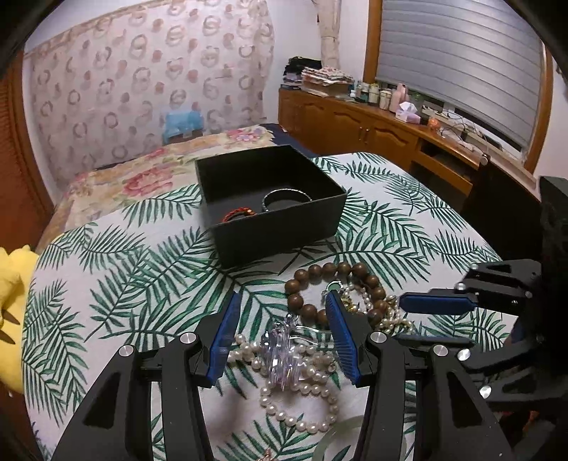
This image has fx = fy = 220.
Quick one: depth of point (317,95) in centimeters? Digits only. 147.2
Tell me the distance from the camera to point (284,354). [centimeters] Digits only. 13.2
Point (238,81) or the worktop at (106,283): which one is farther away from the camera? point (238,81)
quick check: point (183,329) or point (470,231) closer to cam? point (183,329)
Straight-line distance, the worktop at (106,283) to point (238,81) in centimeters? Digits only. 206.7
How far is point (241,86) from me, looking through this camera in centimeters? Digits only. 161.9
